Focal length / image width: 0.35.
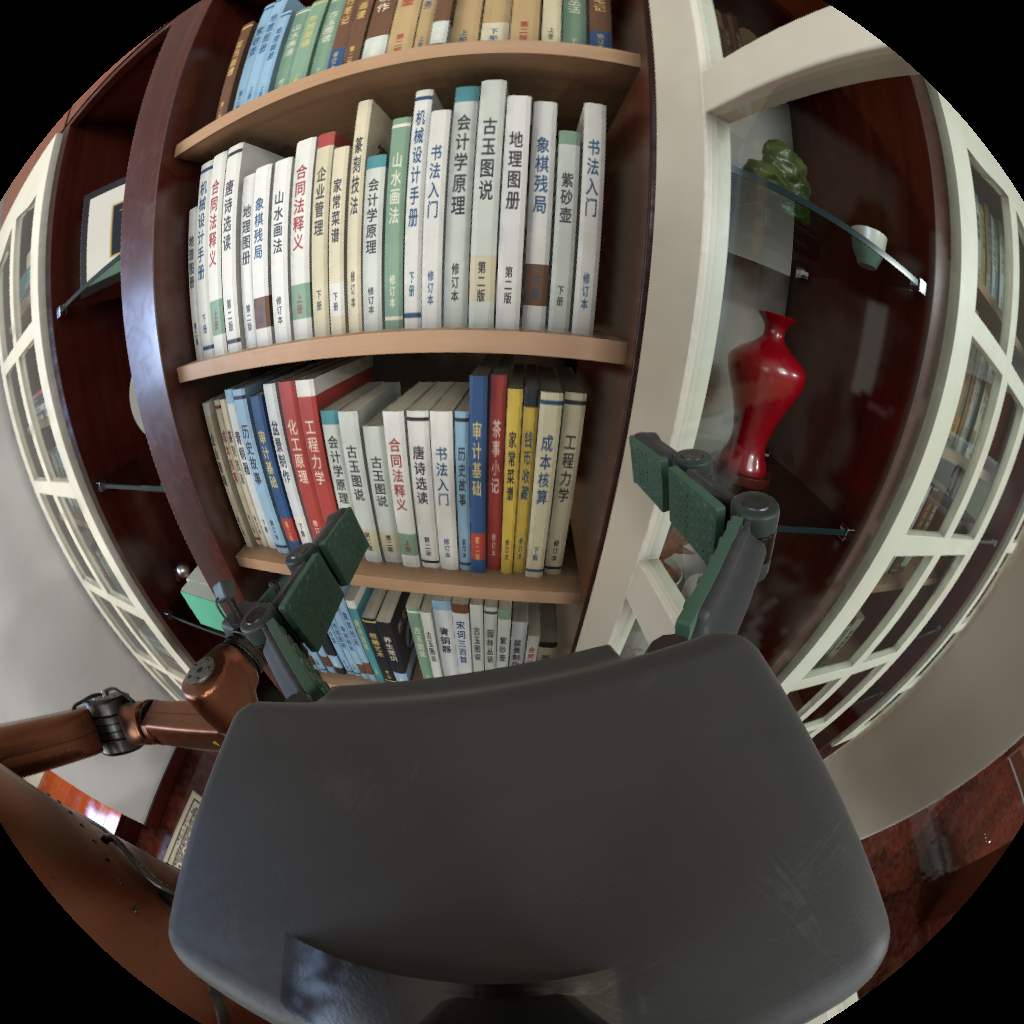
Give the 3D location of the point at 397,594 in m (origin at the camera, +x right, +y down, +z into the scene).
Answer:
(-0.191, 0.138, 0.571)

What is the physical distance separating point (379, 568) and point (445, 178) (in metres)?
0.442

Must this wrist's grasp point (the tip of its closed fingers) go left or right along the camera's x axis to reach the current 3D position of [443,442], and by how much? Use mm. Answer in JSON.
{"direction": "left", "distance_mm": 59}

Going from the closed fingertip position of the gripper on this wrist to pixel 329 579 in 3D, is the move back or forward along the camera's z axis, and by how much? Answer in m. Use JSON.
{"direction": "back", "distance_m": 0.035}

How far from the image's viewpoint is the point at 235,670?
300 mm

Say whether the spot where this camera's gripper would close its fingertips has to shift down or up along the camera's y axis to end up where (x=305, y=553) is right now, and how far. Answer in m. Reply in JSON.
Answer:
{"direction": "down", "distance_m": 0.027}

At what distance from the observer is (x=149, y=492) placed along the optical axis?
51.8 centimetres

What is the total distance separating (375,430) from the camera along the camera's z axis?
13.96 inches

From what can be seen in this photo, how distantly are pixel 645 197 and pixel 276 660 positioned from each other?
350mm

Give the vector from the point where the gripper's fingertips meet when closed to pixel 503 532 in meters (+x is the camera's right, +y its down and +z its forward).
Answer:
(0.001, 0.033, 0.245)

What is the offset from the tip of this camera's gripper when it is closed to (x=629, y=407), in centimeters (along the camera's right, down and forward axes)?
(10.7, -7.7, 10.8)

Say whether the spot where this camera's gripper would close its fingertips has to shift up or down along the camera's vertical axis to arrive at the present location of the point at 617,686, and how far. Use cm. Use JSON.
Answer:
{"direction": "down", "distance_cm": 3.1}

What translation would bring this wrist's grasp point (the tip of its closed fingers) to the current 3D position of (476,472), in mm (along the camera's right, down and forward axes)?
(-26, -31, 200)

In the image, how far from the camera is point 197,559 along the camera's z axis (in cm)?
41.2

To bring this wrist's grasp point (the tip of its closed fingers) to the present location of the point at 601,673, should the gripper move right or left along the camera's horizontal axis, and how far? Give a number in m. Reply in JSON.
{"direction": "right", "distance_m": 0.022}

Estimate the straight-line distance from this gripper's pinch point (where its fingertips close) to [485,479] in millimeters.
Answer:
208

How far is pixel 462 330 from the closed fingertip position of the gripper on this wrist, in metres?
0.175

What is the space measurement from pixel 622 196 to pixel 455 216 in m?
0.163

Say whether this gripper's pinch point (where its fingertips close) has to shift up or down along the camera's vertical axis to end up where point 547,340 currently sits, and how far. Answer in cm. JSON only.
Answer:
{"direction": "up", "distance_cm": 13.1}

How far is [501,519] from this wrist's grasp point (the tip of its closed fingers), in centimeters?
25.2
